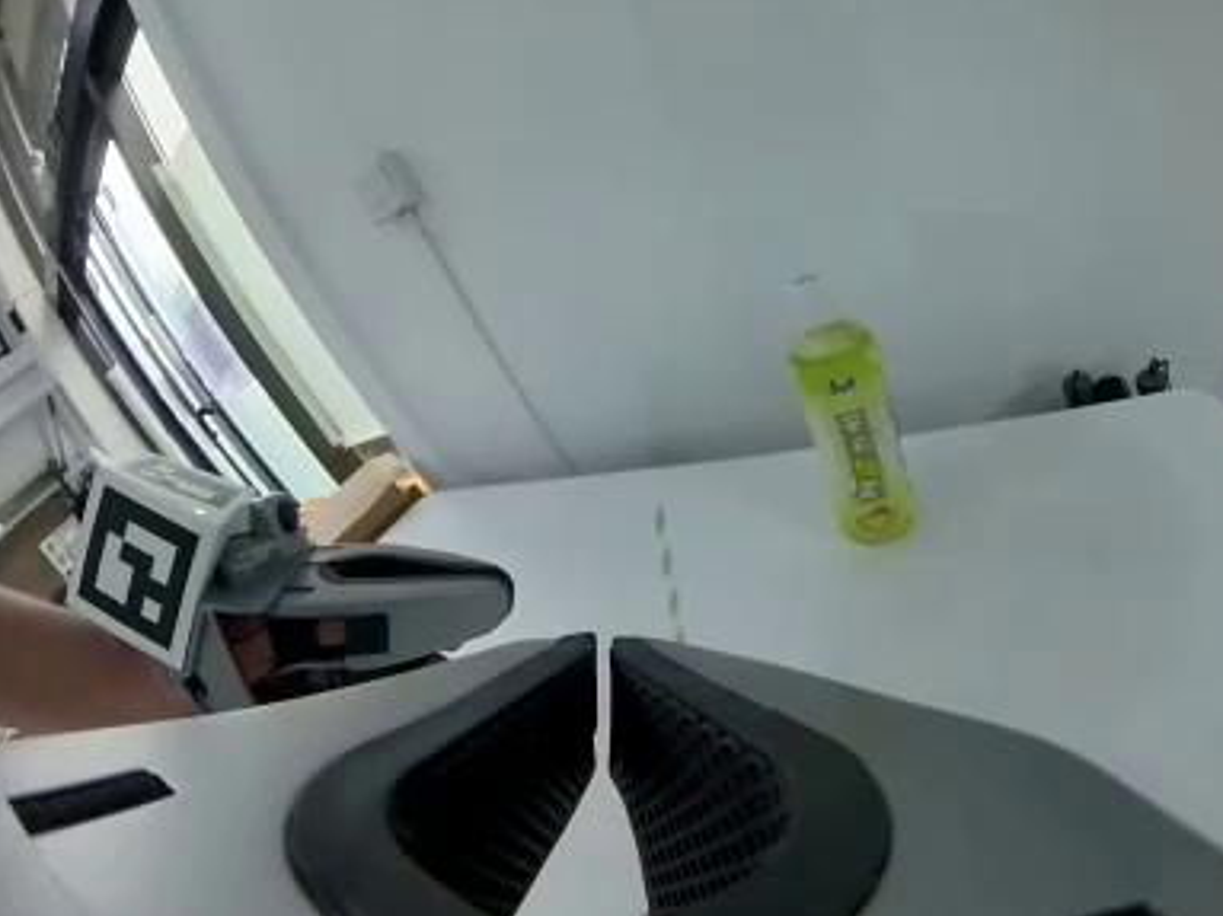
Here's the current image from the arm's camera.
Check whether the bottle measures more than 3 cm from side to side. Write 1 for yes and 0 for no.
Answer: 1
What depth does the camera see the bottle at in cm?
Answer: 28.7 cm
